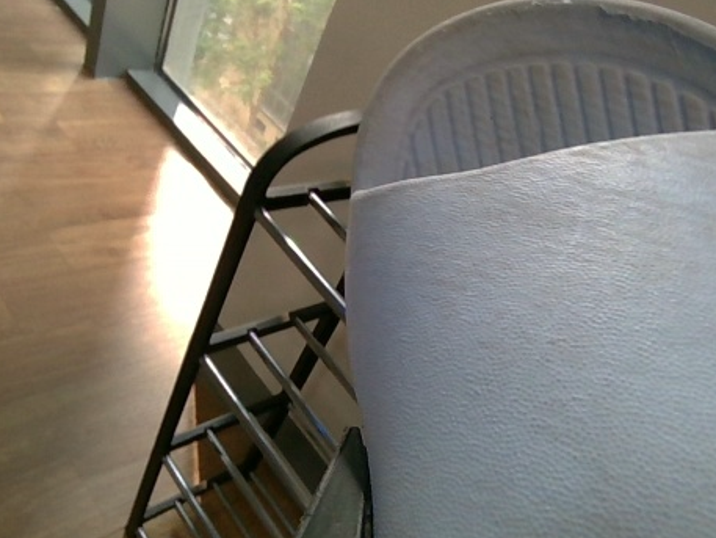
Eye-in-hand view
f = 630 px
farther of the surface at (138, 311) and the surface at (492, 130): The surface at (138, 311).
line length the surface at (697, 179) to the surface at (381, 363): 56 mm.
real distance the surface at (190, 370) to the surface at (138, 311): 557 mm.
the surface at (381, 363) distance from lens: 83 mm.
